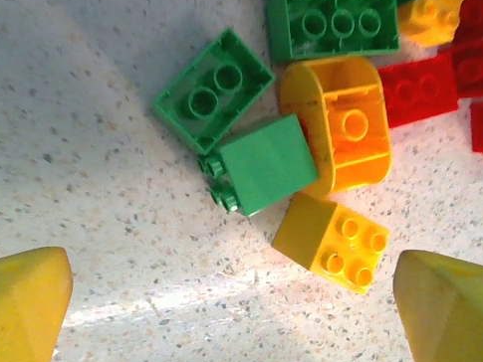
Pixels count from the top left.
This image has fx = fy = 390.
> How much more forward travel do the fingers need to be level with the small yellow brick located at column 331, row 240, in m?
0.059
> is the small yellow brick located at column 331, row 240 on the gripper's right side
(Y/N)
Y
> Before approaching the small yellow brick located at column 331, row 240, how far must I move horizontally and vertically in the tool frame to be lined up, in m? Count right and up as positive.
0.043, -0.046
